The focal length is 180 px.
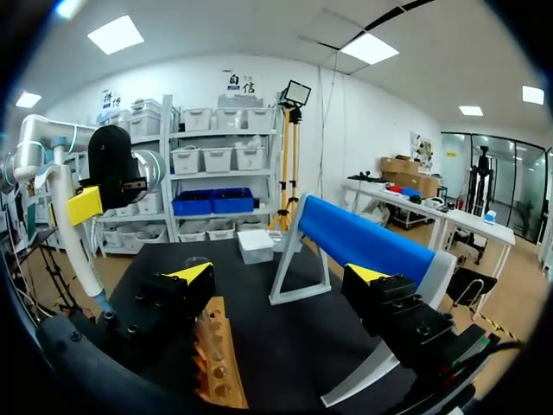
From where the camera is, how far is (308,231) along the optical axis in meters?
0.32

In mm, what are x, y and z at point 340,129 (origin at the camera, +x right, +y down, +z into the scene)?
(957, -1149, 2609)

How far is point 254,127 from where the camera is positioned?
5.684ft

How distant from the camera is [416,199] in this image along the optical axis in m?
1.44

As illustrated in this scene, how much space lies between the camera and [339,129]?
259.8cm

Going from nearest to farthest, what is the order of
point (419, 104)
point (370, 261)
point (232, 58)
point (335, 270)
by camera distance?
point (370, 261), point (335, 270), point (232, 58), point (419, 104)

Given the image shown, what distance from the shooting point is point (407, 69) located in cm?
171.1

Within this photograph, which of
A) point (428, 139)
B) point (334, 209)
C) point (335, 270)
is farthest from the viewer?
point (428, 139)

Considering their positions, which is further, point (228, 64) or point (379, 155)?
point (379, 155)

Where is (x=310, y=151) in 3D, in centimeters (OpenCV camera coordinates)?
(43.7, -72.4, 253.3)

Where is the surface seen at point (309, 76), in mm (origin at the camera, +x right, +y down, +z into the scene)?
(446, -1894, 2258)

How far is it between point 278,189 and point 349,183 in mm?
1091

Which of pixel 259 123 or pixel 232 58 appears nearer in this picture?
pixel 259 123

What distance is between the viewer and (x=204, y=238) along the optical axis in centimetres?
182.1

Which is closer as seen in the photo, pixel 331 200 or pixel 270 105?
pixel 270 105

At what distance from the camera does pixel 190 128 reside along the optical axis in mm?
1540

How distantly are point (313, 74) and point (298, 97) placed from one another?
48.52 inches

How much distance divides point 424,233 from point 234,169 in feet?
10.35

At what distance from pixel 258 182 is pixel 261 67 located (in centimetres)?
167.0

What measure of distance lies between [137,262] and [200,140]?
5.893ft

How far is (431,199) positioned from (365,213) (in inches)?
60.08

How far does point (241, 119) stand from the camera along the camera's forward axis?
5.625 feet

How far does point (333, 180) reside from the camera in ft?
9.04
